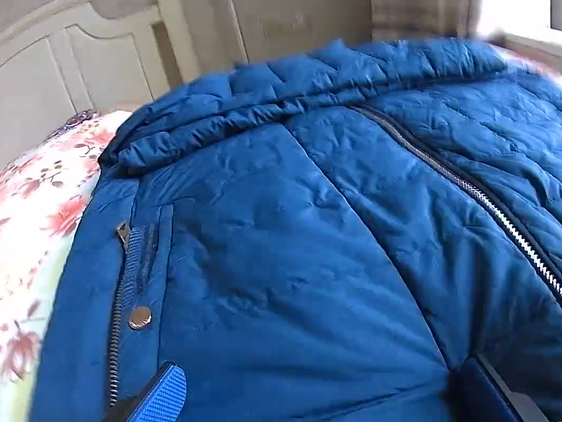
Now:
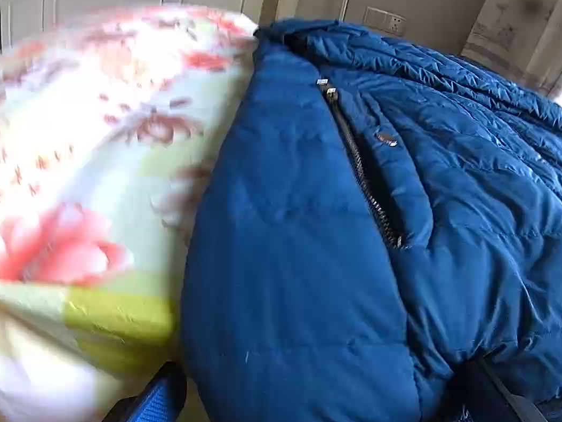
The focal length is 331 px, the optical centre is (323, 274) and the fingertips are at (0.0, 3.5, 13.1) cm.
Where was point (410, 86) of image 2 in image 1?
[225, 153]
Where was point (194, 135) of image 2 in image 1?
[33, 362]
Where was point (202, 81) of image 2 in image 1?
[52, 265]
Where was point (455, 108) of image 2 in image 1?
[274, 159]
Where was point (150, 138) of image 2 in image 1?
[13, 373]
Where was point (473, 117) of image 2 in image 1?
[303, 156]
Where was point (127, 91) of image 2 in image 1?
[4, 308]
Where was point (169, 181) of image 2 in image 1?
out of view
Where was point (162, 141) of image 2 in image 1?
[19, 375]
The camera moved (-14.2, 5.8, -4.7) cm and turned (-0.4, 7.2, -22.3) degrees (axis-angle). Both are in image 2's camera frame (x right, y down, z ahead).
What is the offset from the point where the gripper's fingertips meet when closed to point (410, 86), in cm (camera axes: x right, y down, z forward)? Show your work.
Match in image 1: (225, 153)
Lens distortion: too large to triangulate
Depth ≈ 26.2 cm
Right of the camera ≈ 8.0 cm
Down from the camera ≈ -17.3 cm
From the fingertips = (right, down, depth) - fingertips = (8.0, -17.3, 26.2) - (0.0, 3.5, 13.1) = (8.0, -20.8, 13.1) cm
Between the fingers? no
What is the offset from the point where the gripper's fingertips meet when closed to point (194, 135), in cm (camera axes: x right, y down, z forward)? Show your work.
Match in image 1: (33, 362)
Lens distortion: too large to triangulate
Depth ≈ 17.2 cm
Right of the camera ≈ -7.6 cm
Down from the camera ≈ -8.2 cm
From the fingertips = (right, down, depth) - fingertips = (-7.6, -8.2, 17.2) - (0.0, 3.5, 13.1) = (-7.6, -11.7, 4.1) cm
Between the fingers? no
